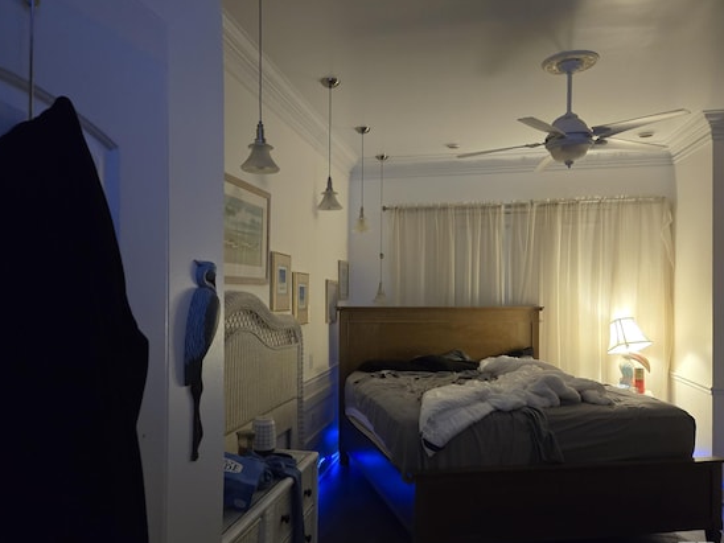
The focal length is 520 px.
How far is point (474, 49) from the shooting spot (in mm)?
2831

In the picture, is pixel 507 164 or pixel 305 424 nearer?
pixel 305 424

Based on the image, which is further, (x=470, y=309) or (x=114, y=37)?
(x=470, y=309)

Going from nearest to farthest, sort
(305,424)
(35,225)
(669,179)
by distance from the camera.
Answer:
1. (35,225)
2. (305,424)
3. (669,179)

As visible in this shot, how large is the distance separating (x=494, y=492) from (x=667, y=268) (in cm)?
310

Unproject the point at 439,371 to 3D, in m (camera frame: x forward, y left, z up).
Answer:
(4.33, -0.64, -0.83)

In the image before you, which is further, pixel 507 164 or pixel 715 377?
pixel 507 164

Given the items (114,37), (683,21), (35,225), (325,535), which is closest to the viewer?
(35,225)

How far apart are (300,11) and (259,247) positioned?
1279mm

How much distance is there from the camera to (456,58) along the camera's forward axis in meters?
2.94

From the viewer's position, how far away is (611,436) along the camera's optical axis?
115 inches

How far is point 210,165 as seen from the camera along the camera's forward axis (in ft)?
4.31

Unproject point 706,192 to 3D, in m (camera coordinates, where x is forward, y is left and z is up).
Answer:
(4.18, -2.67, 0.61)

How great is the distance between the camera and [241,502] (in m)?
1.69

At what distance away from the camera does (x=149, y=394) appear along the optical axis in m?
1.00

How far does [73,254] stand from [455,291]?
462 cm

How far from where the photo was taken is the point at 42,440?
673 mm

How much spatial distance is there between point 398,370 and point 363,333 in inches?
18.8

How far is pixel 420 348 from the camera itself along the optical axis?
4.77 meters

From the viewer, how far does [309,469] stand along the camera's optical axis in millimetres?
2270

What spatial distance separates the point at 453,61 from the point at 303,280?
5.85ft

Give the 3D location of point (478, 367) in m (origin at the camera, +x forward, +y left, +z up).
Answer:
(4.46, -0.99, -0.82)

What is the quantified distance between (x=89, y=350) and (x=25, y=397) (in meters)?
0.10
